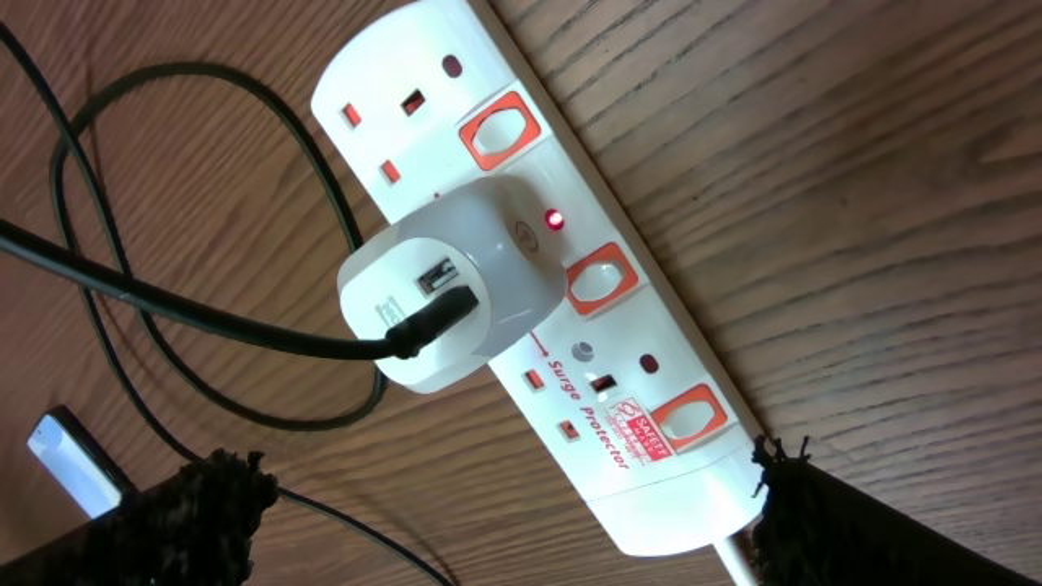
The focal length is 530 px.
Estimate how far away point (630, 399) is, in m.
0.174
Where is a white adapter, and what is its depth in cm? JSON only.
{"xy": [468, 241], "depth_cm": 13.7}
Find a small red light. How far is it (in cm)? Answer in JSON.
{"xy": [556, 220], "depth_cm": 16.1}
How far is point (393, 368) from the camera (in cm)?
16.1
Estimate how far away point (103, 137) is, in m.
0.259
